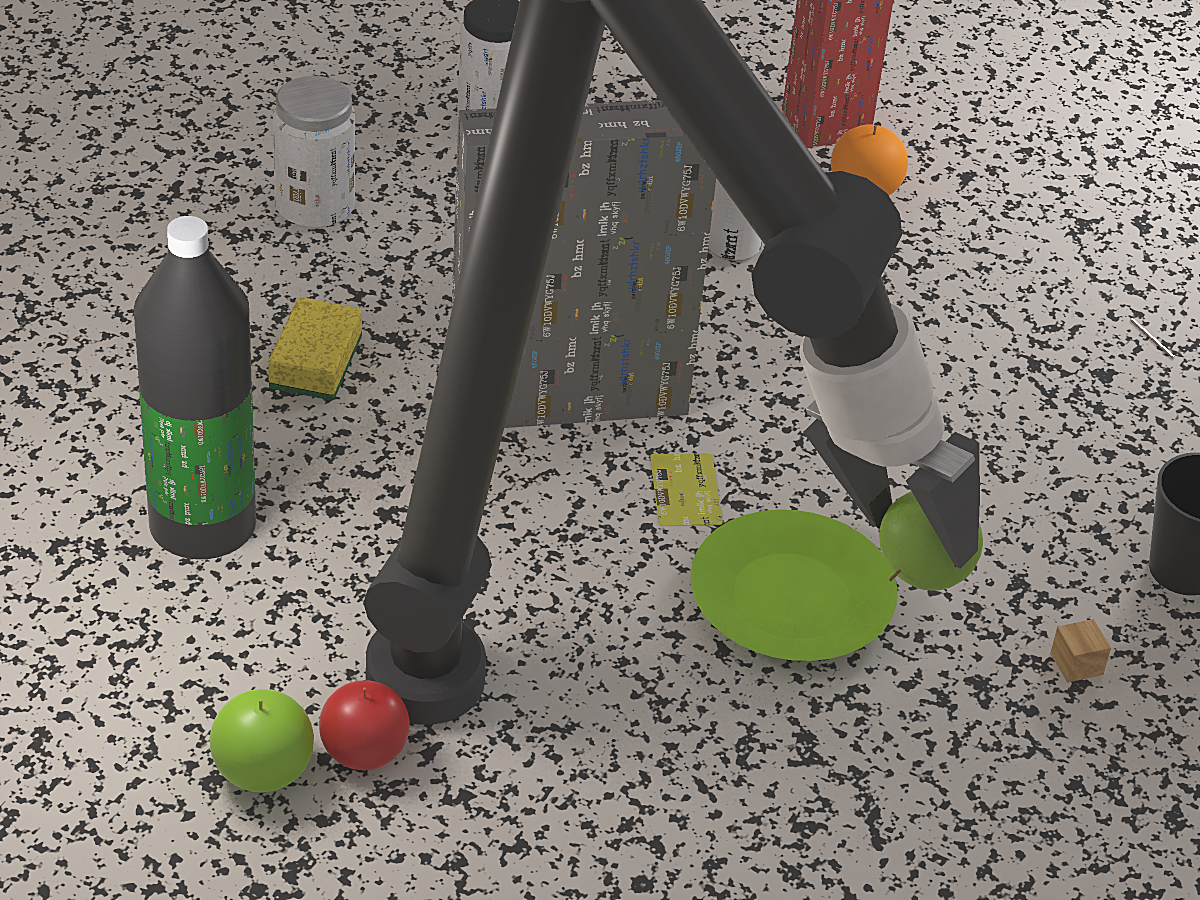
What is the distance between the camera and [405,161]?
2615 millimetres

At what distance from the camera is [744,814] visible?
81.24 inches

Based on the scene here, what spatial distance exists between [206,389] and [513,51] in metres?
0.523

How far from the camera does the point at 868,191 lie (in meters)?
1.657

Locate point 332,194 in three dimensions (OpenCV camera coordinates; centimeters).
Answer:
(-24.6, -23.5, 250.6)

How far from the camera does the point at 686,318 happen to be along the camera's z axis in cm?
230.1

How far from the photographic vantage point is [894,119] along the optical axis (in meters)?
2.715

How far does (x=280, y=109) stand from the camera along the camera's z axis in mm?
2456

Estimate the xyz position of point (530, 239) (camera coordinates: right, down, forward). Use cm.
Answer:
(-4.5, -13.7, 177.0)

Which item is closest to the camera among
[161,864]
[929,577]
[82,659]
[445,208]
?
[929,577]

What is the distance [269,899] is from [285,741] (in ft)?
0.380

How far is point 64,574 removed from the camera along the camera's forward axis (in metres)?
2.197

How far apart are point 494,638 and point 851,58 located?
75.5cm

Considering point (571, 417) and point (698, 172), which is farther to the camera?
point (571, 417)

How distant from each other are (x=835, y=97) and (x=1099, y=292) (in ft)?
1.057

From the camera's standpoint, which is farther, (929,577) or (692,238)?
(692,238)

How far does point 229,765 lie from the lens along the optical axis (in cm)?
201.1
